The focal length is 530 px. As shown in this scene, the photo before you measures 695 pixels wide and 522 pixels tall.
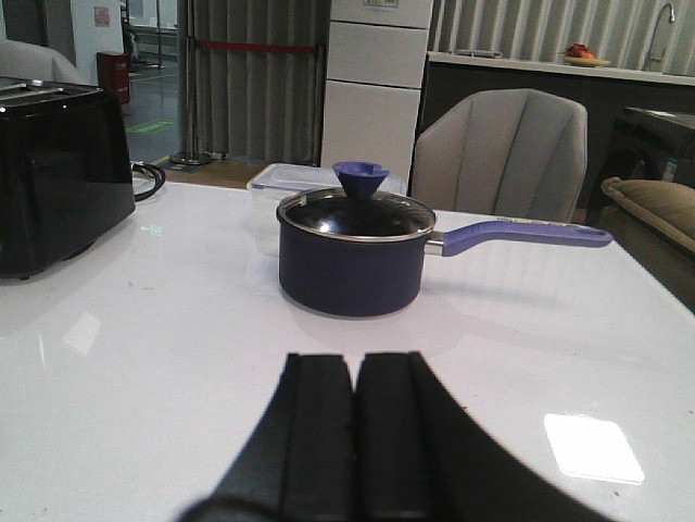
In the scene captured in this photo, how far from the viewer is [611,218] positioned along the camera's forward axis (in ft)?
5.403

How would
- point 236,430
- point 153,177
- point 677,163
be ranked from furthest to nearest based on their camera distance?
1. point 677,163
2. point 153,177
3. point 236,430

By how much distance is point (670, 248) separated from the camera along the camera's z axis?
52.55 inches

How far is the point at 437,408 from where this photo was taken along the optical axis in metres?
0.093

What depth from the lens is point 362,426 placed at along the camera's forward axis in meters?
0.092

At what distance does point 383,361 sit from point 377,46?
328.4cm

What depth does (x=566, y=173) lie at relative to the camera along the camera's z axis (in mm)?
1373

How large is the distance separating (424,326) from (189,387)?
238 millimetres

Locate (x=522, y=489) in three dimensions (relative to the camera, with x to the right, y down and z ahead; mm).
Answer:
(24, 33, 73)

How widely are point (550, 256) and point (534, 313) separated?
0.649 feet

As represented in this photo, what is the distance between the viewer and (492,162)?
5.201 ft

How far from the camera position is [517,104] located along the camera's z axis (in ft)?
5.096

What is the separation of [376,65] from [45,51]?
6.541ft

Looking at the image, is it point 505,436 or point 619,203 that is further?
point 619,203

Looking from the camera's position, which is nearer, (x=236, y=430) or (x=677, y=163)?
(x=236, y=430)

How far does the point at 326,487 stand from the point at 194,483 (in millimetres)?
300

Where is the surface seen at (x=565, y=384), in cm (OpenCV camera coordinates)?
(19.4, 11.9, 47.3)

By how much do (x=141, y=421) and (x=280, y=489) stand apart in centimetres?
34.9

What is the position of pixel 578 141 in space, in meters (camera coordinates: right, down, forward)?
(0.603, -0.274, 1.387)

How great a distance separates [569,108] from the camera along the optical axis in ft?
4.764

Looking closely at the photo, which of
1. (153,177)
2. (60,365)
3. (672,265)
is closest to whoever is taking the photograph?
(60,365)

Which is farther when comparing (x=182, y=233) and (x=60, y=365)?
(x=182, y=233)

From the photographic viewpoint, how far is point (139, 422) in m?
0.381
